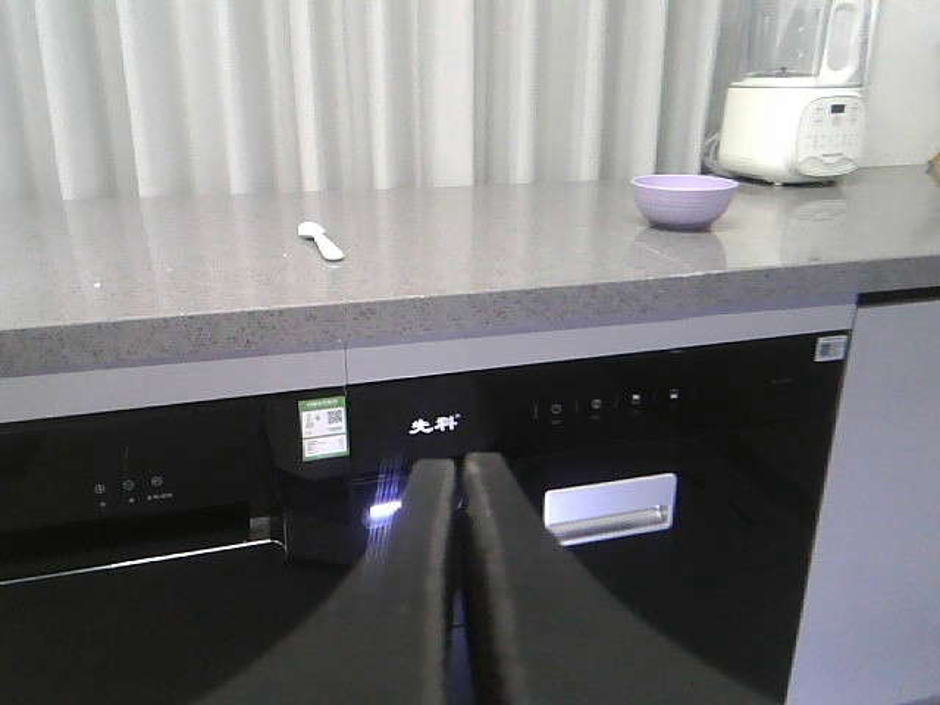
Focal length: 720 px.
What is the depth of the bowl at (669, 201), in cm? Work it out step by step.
Physical span ≈ 11.3 cm
Edge pixels: (636, 201), (730, 201)
Span in the image = 730 - 636 = 94 px
Depth = focal length · physical span / span in the image = 720 · 11.3 / 94 = 86.6 cm
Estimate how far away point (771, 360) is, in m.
0.825
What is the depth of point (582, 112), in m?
1.330
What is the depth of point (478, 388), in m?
0.742
